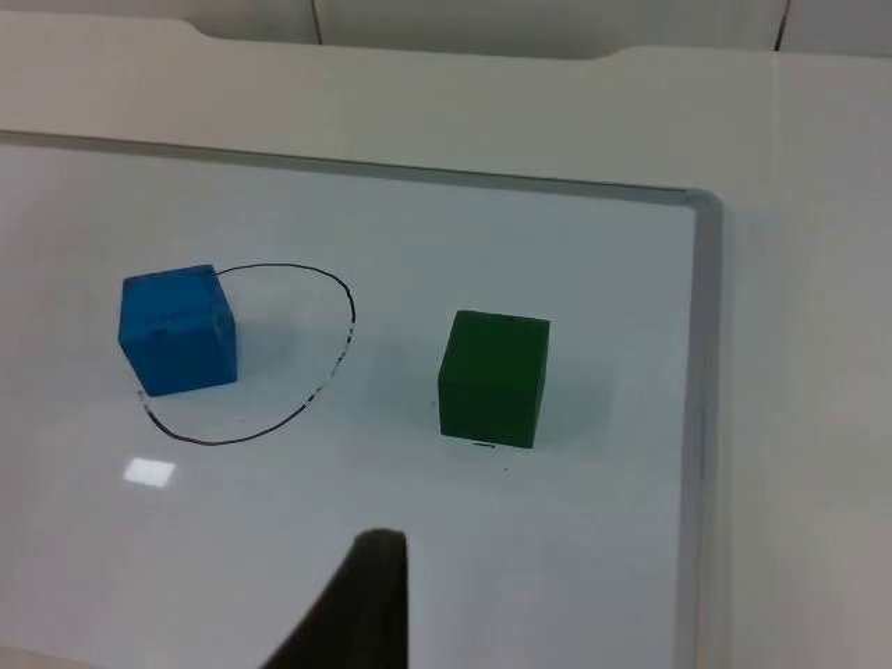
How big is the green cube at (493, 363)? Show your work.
Physical span ~ 6.7 cm
Opposite edges: (483, 441), (500, 314)
Apparent span = sqrt((500 - 483)**2 + (441 - 314)**2) = 128 px
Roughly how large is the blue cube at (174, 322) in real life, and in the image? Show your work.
Physical span ~ 6.7 cm
Opposite edges: (166, 270), (186, 390)
Apparent span = sqrt((186 - 166)**2 + (390 - 270)**2) = 122 px
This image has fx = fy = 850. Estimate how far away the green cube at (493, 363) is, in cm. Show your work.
Distance from the camera = focal length * physical span / apparent span = 850 * 6.7 / 128 = 44.5 cm
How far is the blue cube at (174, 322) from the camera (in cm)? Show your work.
Distance from the camera = focal length * physical span / apparent span = 850 * 6.7 / 122 = 46.7 cm
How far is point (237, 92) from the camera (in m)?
0.689
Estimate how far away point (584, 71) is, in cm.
68.1
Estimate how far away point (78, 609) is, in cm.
39.9
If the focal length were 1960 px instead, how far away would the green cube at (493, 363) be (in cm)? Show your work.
Distance from the camera = focal length * physical span / apparent span = 1960 * 6.7 / 128 = 102.6 cm
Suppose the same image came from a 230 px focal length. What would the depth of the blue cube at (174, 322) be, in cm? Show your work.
Distance from the camera = focal length * physical span / apparent span = 230 * 6.7 / 122 = 12.6 cm
